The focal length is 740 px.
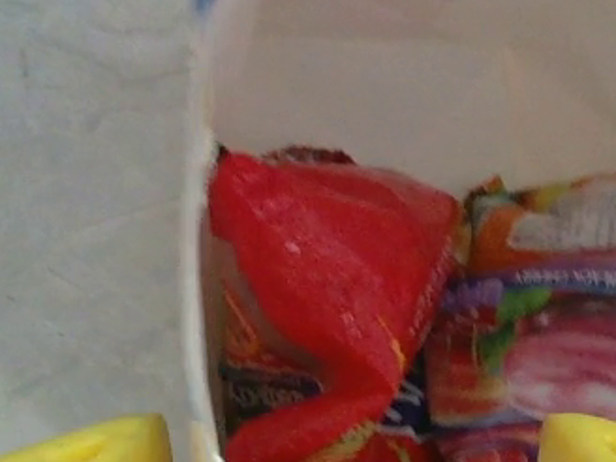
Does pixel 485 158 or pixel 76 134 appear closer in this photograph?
pixel 76 134

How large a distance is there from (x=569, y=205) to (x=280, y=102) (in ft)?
0.494

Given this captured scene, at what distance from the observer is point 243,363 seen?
0.264 m

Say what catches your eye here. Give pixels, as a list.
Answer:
- bag wall (205, 288)

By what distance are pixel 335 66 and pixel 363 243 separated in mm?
181

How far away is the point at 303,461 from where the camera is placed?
0.765 ft

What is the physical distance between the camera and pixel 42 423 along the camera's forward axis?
33.4 centimetres

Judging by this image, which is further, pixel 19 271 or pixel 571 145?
pixel 571 145

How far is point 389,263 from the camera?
9.06 inches

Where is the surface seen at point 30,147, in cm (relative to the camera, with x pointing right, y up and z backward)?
(-12.8, 3.9, -34.7)

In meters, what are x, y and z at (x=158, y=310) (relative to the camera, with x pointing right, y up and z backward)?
(-0.069, -0.037, -0.351)

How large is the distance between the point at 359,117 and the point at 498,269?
0.124 meters

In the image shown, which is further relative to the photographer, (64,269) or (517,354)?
(64,269)

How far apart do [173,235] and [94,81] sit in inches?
3.30

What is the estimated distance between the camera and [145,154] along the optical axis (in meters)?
0.358

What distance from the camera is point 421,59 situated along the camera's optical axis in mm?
393

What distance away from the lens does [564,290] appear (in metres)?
0.273

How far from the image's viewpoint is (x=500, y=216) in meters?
0.339
